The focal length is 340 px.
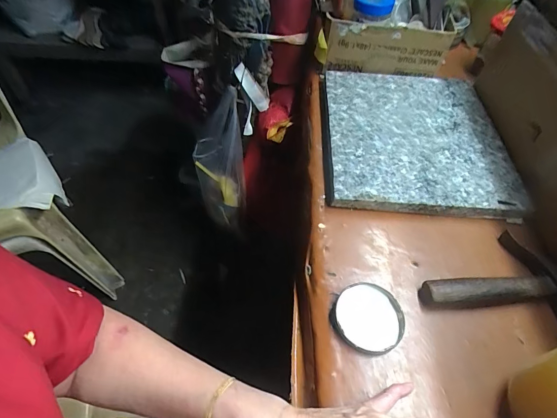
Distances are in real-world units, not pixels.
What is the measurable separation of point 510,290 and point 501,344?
0.188 feet

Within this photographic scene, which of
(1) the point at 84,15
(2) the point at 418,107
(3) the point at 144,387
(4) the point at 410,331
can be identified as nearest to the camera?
(3) the point at 144,387

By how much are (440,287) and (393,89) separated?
1.160ft

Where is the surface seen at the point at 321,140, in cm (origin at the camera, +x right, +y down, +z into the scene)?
(6.6, -10.6, 52.3)

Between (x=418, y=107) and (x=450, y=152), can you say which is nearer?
(x=450, y=152)

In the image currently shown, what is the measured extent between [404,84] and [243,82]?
0.938 feet

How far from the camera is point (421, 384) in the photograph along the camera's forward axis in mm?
325

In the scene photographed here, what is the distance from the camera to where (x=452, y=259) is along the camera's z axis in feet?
1.348

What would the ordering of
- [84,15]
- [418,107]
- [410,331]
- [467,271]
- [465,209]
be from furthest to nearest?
[84,15]
[418,107]
[465,209]
[467,271]
[410,331]

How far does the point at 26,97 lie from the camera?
1.429 meters

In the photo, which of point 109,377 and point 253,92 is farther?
point 253,92

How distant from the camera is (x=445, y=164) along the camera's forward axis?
47.3 centimetres

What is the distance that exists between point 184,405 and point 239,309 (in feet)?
2.637

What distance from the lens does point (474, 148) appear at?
49.4 cm

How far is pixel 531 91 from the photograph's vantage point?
48.7cm

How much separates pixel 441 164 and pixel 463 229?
9.5cm

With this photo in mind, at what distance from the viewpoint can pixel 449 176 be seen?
1.505ft

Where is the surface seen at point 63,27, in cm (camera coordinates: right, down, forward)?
(-78.7, -66.6, 124.3)

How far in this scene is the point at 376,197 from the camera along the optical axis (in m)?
0.433

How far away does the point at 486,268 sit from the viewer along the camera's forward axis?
1.338 feet

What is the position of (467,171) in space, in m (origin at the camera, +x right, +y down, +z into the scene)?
(0.259, -0.051, 0.466)

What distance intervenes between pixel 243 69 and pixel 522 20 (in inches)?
17.00

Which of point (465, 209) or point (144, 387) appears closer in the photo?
point (144, 387)
